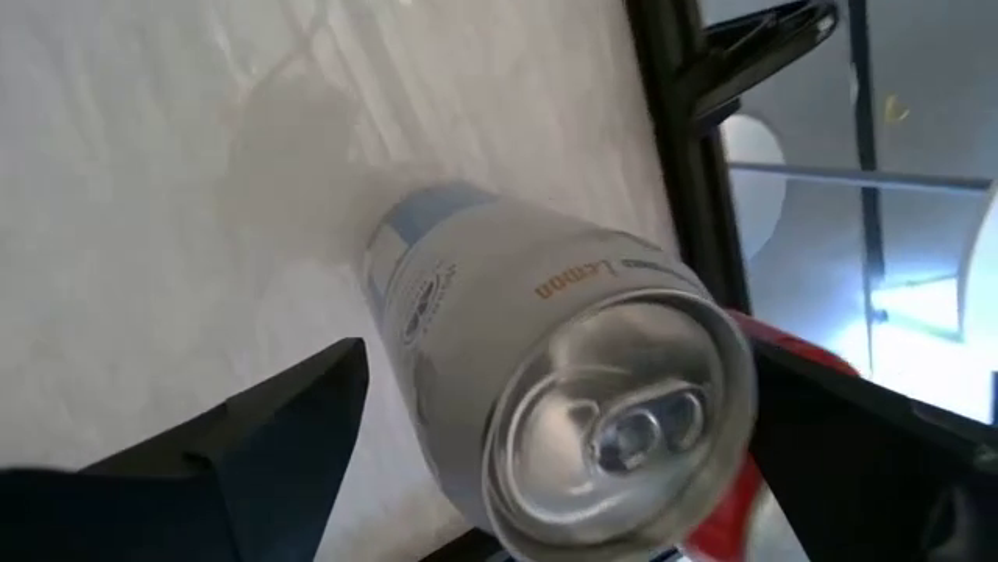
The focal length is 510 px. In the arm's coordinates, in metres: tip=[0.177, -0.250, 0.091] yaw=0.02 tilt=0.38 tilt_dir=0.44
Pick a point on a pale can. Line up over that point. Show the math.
Pale can: pixel (546, 375)
Going straight down, the gripper lands at: (545, 368)
Gap right in the picture ≈ -0.012 m
Gap up in the picture ≈ 0.010 m
Picture right, in the arm's axes = (cos(yaw), sin(yaw)) = (cos(0.02), sin(0.02)) = (1.000, 0.020)
Picture up, in the arm's axes = (-sin(yaw), cos(yaw)) = (-0.020, 1.000)
Move = gap right * picture right + gap up * picture up = -0.012 * (1.000, 0.020) + 0.010 * (-0.020, 1.000) = (-0.012, 0.010) m
Goal = tip + move = (0.177, -0.250) + (-0.012, 0.010) = (0.165, -0.240) m
Distance to move = sqrt((-0.012)^2 + 0.010^2) = 0.016 m
Lined up already (within 0.02 m)? 0.016 < 0.02, so yes
